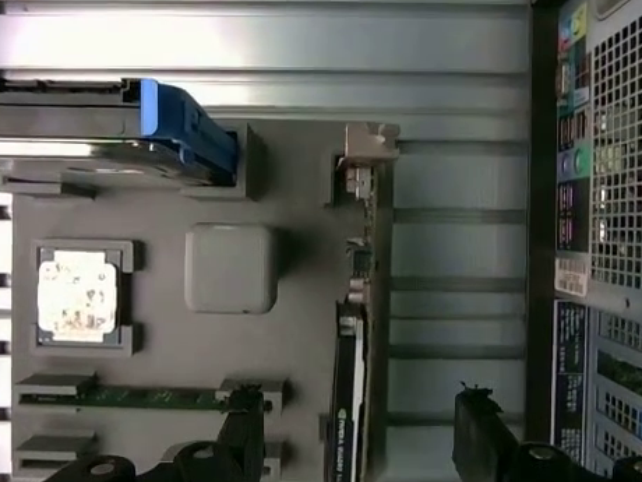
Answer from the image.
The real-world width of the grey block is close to 2.9 centimetres.
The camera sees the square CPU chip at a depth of 29.9 centimetres.
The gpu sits 24.0 centimetres from the camera.
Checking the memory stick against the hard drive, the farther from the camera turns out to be the memory stick.
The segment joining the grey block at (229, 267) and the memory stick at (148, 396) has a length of 16.4 centimetres.
